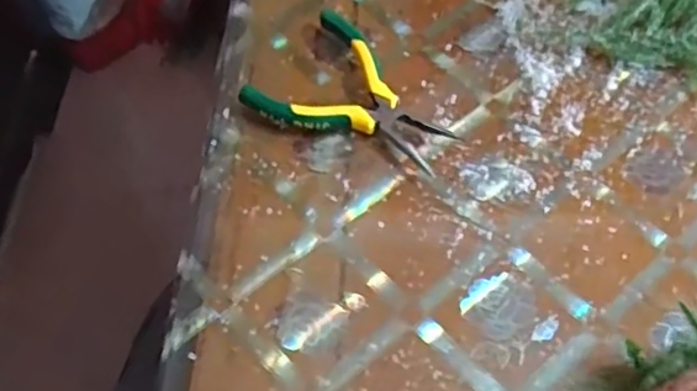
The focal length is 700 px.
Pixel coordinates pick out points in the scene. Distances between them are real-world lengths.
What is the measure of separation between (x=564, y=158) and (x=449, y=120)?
0.288 feet

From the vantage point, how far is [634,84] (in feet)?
1.760

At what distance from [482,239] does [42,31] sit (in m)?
0.792

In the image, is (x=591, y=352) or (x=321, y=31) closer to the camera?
(x=591, y=352)

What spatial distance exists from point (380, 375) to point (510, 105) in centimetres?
22.6

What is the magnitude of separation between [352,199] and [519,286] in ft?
0.416

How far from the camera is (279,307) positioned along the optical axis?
45.0 centimetres

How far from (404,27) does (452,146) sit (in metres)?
0.115

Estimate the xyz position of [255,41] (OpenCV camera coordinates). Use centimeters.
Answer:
(-7.1, -11.9, 54.3)

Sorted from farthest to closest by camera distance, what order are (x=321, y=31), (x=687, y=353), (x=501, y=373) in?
1. (x=321, y=31)
2. (x=501, y=373)
3. (x=687, y=353)

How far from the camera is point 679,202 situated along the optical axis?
1.607ft

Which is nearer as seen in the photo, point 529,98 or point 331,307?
point 331,307

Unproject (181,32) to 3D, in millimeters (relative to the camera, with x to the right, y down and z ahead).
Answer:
(-266, -261, 1134)

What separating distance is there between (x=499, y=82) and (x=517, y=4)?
0.082 metres

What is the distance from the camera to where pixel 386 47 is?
0.545 m

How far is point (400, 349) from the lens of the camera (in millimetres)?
436

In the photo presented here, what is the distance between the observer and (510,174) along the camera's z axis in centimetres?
49.5

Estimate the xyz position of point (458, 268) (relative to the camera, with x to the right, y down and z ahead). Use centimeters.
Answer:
(7.3, 4.8, 46.2)

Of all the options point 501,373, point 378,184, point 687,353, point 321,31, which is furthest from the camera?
point 321,31

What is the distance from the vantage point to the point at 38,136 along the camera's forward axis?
42.06 inches

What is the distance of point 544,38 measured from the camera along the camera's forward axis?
55.4 cm

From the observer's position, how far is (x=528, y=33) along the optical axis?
55.6 centimetres

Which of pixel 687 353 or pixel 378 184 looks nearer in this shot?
pixel 687 353
